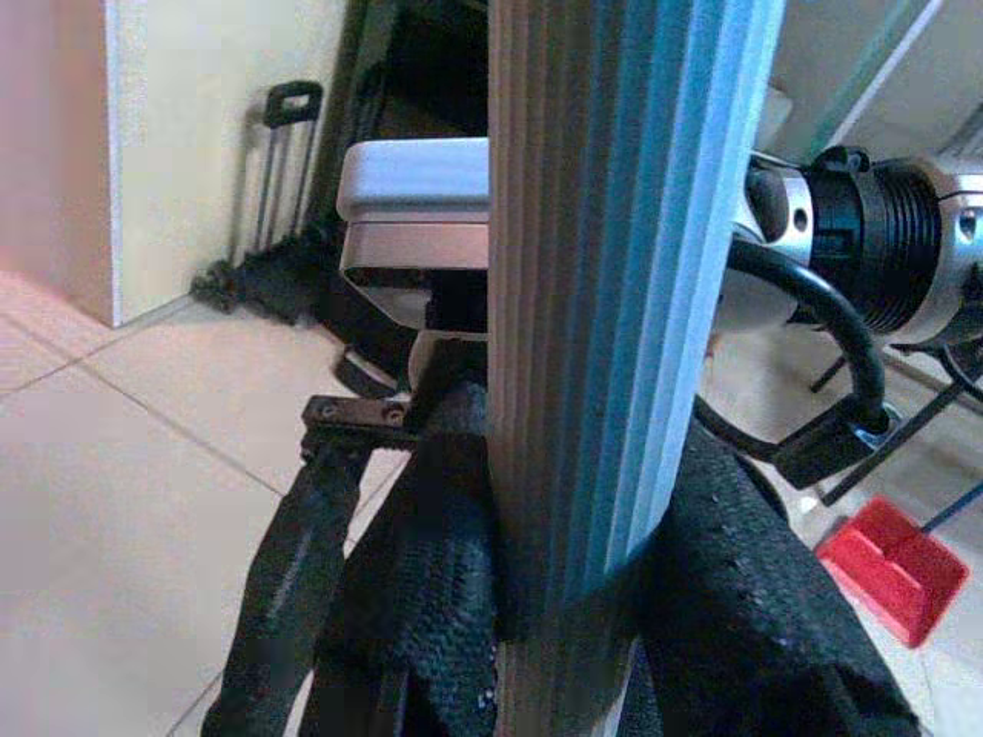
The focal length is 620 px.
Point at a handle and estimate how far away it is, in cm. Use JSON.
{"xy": [281, 114], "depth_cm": 104.8}
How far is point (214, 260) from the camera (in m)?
1.151
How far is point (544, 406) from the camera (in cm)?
5.9
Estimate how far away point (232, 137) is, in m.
1.036
